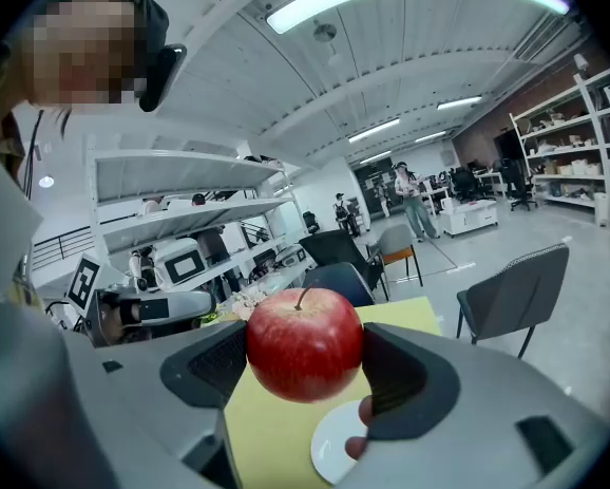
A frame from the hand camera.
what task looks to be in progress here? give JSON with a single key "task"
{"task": "picking up or moving a piece of fruit with the gripper, possibly to or from the plate"}
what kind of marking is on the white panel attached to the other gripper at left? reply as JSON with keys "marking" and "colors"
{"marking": "square fiducial-style marker", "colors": ["black", "white"]}
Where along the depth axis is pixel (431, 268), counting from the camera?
Depth: 1.78 m.
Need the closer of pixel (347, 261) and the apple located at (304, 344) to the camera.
That's the apple located at (304, 344).
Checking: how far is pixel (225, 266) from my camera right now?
Roughly 1.02 m.
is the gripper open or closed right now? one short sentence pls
It's partly open, with the jaws on either side of a red apple.
